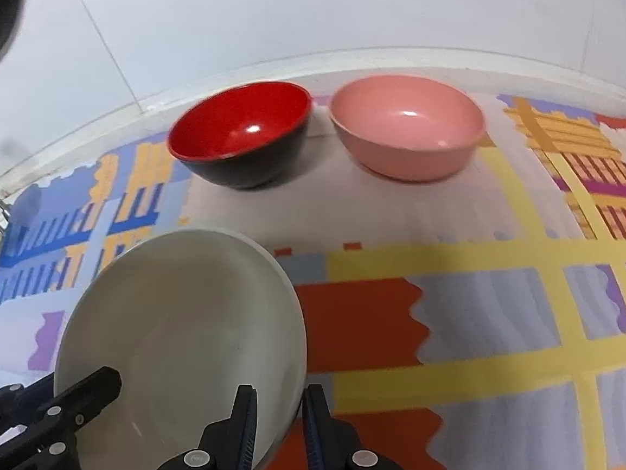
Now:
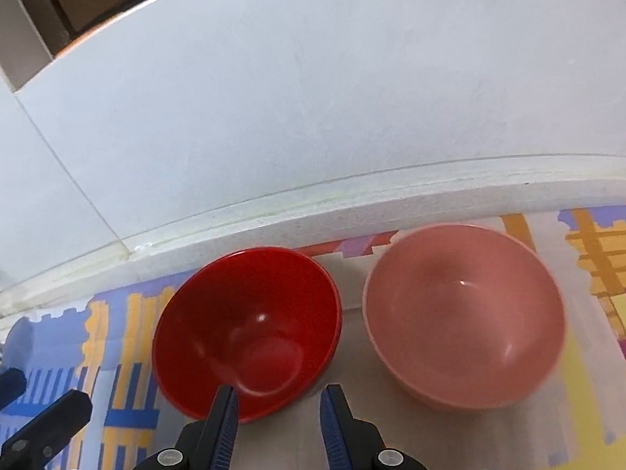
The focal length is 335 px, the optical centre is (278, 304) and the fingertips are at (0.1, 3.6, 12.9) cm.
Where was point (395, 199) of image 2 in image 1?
[359, 69]
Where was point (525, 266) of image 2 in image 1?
[455, 100]
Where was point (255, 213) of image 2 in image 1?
[250, 77]
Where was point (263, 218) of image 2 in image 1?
[256, 80]
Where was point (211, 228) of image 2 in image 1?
[215, 88]
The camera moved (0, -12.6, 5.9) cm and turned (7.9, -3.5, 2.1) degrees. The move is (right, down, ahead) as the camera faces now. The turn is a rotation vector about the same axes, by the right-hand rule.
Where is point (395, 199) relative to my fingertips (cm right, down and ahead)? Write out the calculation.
Same point in image 1: (359, 69)
Lens distortion: too large to triangulate
Depth by eye ≈ 24.7 cm
Right of the camera ≈ 9.4 cm
Down from the camera ≈ -8.4 cm
From the fingertips = (right, down, depth) − fingertips = (9.4, -8.4, 24.7) − (0.1, 3.6, 12.9) = (9.3, -12.0, 11.8) cm
Between the fingers? no
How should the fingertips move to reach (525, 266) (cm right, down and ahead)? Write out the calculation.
Same point in image 1: (455, 100)
Lens distortion: too large to triangulate
Depth by eye ≈ 17.3 cm
Right of the camera ≈ 16.0 cm
Down from the camera ≈ -2.4 cm
From the fingertips = (right, down, depth) − fingertips = (16.0, -2.4, 17.3) − (0.1, 3.6, 12.9) = (15.9, -6.0, 4.4) cm
Between the fingers? no
